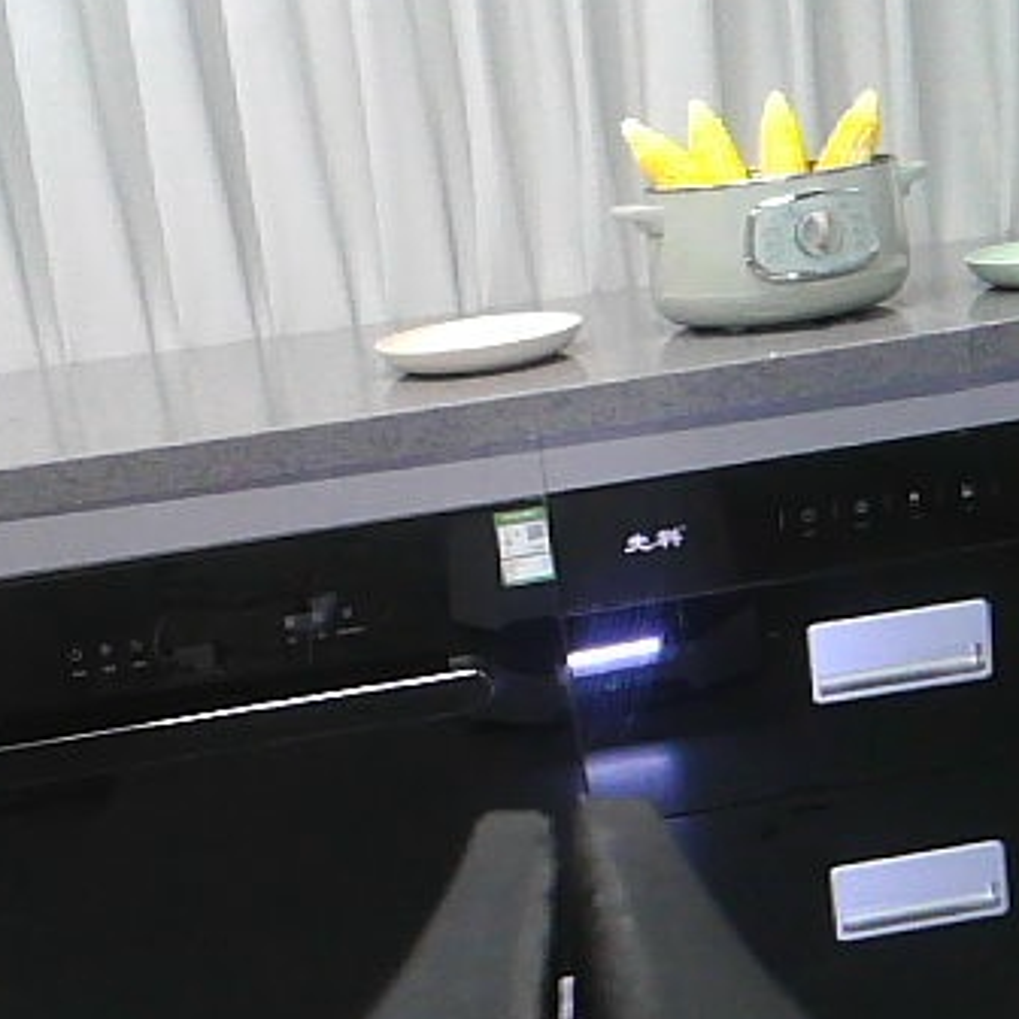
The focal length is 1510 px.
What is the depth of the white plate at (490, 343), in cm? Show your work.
Physical span ≈ 18.1 cm
Edge pixels: (377, 356), (576, 334)
Apparent span = sqrt((576 - 377)^2 + (356 - 334)^2) = 200 px
Distance = focal length * physical span / apparent span = 1510 * 18.1 / 200 = 136.7 cm
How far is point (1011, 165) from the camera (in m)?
1.876
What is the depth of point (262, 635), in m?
1.274
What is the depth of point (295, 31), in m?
1.770
